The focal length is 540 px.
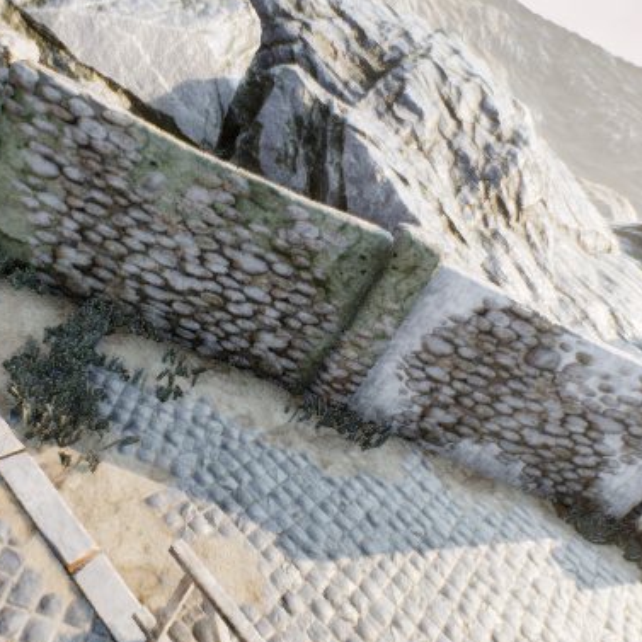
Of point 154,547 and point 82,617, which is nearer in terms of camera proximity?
point 82,617

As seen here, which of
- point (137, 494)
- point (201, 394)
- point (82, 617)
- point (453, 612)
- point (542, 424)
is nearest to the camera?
point (82, 617)

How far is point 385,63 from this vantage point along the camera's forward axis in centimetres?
1560

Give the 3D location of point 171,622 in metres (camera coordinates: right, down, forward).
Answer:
(-1.29, 2.57, 4.60)

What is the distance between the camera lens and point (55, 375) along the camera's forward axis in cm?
662

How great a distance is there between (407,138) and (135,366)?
9312mm

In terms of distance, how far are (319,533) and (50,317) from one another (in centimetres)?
486

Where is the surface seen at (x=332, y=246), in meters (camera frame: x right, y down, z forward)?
(0.14, -1.09, 7.87)

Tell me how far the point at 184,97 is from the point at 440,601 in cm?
908

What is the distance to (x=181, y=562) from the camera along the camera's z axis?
4269 mm

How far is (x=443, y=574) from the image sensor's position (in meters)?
7.37

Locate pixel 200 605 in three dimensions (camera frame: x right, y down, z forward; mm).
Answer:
(-1216, 2812, 5356)

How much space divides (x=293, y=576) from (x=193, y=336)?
157 inches

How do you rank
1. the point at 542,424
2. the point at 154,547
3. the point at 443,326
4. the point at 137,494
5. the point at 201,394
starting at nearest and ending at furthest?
the point at 154,547, the point at 137,494, the point at 201,394, the point at 443,326, the point at 542,424

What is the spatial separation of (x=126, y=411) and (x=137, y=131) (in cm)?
373

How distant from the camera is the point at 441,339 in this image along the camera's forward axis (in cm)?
861

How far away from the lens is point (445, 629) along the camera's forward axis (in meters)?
6.65

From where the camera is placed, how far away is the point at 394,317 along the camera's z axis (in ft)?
27.1

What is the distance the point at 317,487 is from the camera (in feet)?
24.7

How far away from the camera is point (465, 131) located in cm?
1567

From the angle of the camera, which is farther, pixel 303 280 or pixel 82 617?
pixel 303 280

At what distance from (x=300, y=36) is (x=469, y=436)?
34.0 feet
